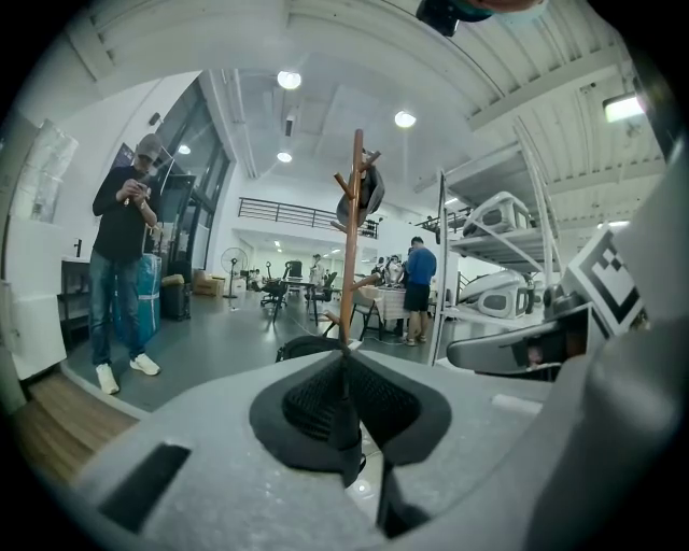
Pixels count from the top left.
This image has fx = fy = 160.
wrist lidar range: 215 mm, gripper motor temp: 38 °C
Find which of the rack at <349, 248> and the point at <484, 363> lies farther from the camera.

The rack at <349, 248>.

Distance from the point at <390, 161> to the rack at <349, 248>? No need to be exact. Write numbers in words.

Six hundred twenty-four centimetres.

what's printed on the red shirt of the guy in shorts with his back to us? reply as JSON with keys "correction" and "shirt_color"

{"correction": "the shirt is not red, and no print can be made out on it", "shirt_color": "blue"}

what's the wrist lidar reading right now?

The wrist lidar reads 215 mm.

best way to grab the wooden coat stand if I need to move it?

Grip the central pole, keep upright

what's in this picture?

A fisheye view of a bright indoor workspace with a wooden coat stand in the middle, metal shelving on the right, and people standing around.

